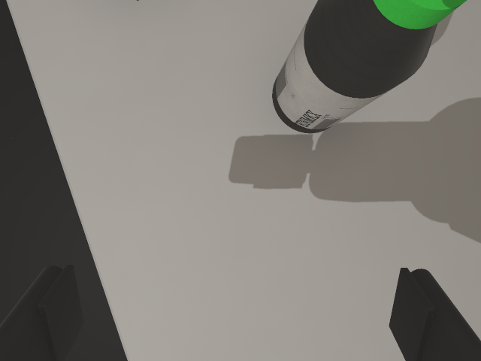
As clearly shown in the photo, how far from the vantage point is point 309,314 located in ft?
0.842

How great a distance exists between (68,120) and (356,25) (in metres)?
0.189

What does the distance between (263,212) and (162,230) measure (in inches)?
2.62

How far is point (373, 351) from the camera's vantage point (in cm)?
25.9

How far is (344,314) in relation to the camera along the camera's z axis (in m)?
0.258

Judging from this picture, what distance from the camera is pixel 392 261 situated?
263 mm

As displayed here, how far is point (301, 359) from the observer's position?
10.02 inches

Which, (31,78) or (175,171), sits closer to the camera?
(175,171)

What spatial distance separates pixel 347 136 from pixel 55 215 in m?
1.039

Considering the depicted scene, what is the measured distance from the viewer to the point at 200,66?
260 mm

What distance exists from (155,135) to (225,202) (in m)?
0.063

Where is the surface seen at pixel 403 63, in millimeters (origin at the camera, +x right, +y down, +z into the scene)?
(62, -45, 149)

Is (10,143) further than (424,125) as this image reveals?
Yes

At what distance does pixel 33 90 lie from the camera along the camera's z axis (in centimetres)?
112.3

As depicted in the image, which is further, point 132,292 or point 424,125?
point 424,125

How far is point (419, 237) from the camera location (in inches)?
10.45

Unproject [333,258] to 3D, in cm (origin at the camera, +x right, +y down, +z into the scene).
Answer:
(6.2, 5.2, 26.0)
